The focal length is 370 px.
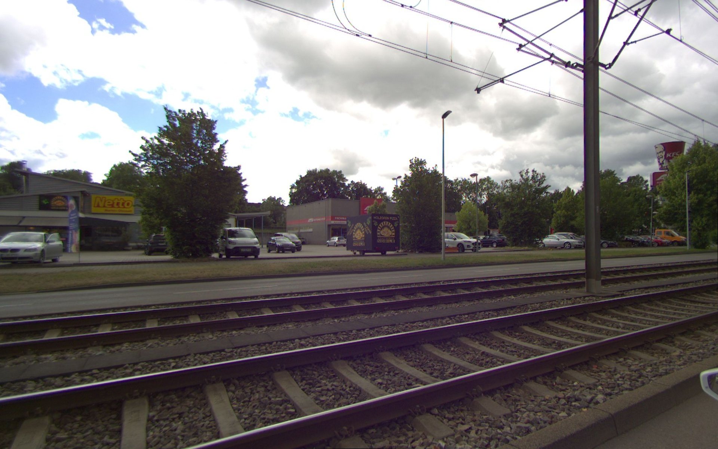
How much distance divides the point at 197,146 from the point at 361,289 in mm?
15720

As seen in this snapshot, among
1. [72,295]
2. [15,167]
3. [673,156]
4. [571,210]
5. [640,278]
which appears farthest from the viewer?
[571,210]

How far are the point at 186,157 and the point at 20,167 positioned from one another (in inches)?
1208

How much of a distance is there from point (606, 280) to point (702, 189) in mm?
42382

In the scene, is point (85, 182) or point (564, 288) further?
point (85, 182)

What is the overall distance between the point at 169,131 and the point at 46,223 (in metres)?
23.6

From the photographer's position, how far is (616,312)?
687 cm

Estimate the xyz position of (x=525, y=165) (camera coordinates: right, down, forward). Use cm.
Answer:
(1636, -589, 3675)

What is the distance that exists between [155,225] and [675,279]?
3554 cm

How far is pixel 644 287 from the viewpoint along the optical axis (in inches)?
375

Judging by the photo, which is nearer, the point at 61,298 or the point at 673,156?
the point at 61,298

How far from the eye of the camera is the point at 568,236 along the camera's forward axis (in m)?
37.7

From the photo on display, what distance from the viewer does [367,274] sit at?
14322mm

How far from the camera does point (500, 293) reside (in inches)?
343

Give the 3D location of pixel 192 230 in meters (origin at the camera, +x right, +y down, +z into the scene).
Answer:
(-8.86, 0.17, 19.28)

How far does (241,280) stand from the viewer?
13.2m

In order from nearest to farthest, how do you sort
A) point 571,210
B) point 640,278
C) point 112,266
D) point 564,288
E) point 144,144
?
point 564,288
point 640,278
point 112,266
point 144,144
point 571,210

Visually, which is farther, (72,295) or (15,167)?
(15,167)

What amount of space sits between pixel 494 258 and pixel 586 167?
45.3 feet

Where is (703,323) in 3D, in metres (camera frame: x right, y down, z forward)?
(5.36, 1.45, 5.76)

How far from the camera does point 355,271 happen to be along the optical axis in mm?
16177

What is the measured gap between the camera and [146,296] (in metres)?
9.42

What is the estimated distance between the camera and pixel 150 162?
57.4ft
